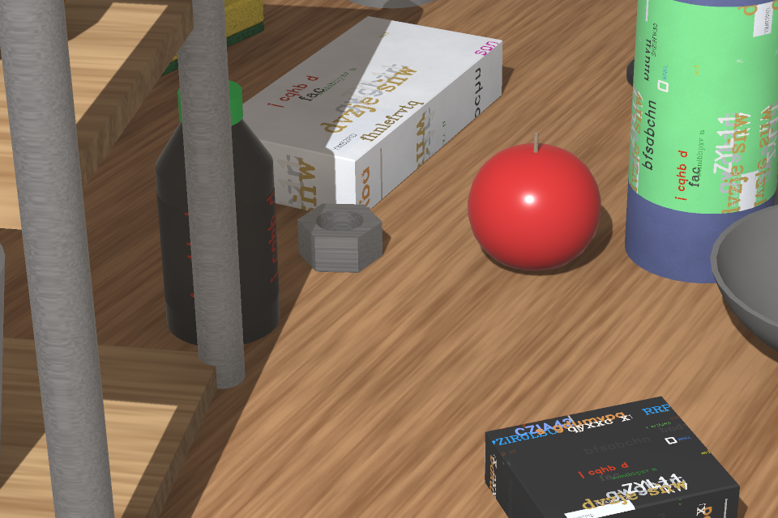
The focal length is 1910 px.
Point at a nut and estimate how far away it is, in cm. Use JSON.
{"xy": [339, 237], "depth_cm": 97.8}
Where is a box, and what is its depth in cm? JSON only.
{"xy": [371, 109], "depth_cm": 107.7}
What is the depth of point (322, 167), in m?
1.03
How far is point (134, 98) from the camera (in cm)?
72.5
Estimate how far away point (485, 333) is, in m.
0.93
